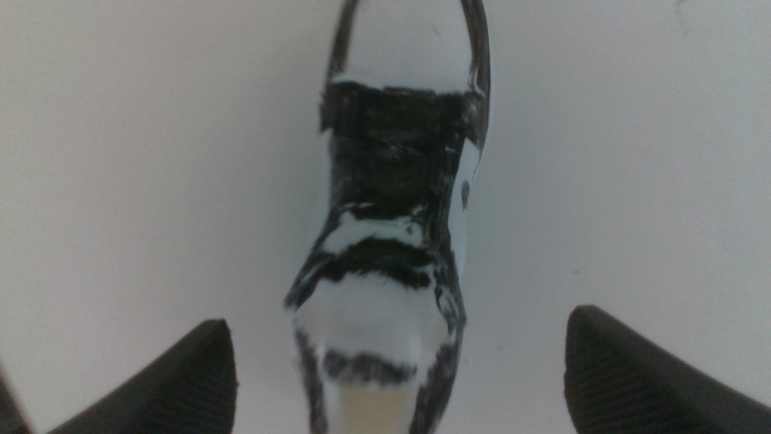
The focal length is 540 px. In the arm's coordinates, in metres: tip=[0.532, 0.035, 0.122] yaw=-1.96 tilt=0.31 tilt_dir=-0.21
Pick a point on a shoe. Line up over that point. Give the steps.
Shoe: pixel (392, 229)
Spot straight below the gripper: (406, 330)
Offset right in the picture ≈ -0.003 m
Offset up in the picture ≈ 0.026 m
Picture right, in the arm's axes = (cos(yaw), sin(yaw)) = (cos(-1.96), sin(-1.96)) = (-0.379, -0.925)
Picture up, in the arm's axes = (-sin(yaw), cos(yaw)) = (0.925, -0.379)
Move = offset right × picture right + offset up × picture up = -0.003 × (-0.379, -0.925) + 0.026 × (0.925, -0.379) = (0.025, -0.007) m
Goal = tip + move = (0.532, 0.035) + (0.025, -0.007) = (0.557, 0.028) m
Length of the move = √(0.025² + (-0.007)²) = 0.026 m
Lined up before moving (within 0.02 m)? 0.026 ≥ 0.02, so no
